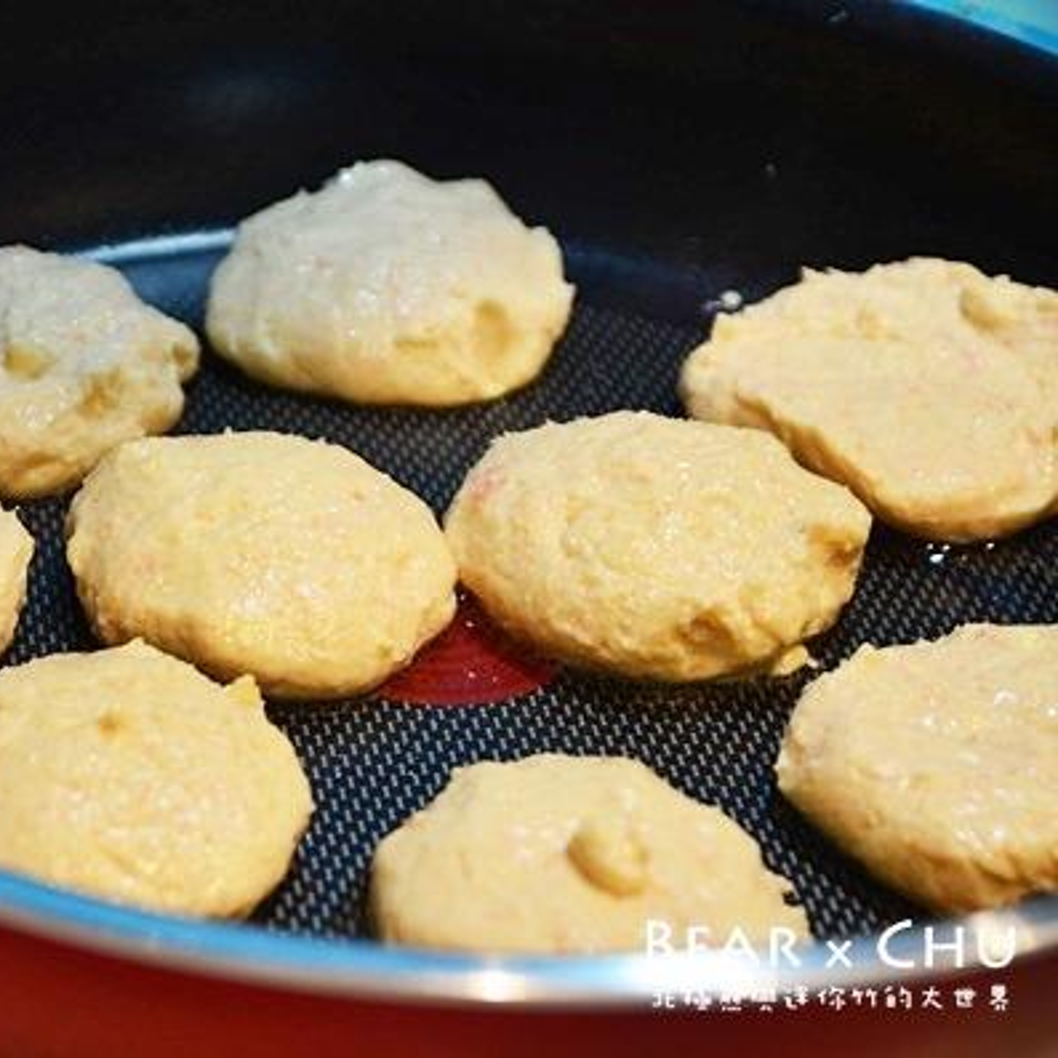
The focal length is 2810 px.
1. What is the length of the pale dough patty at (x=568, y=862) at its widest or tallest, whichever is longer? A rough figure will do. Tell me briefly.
I'd say 6 cm.
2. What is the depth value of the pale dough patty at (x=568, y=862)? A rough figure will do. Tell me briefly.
Estimated at 40 cm.
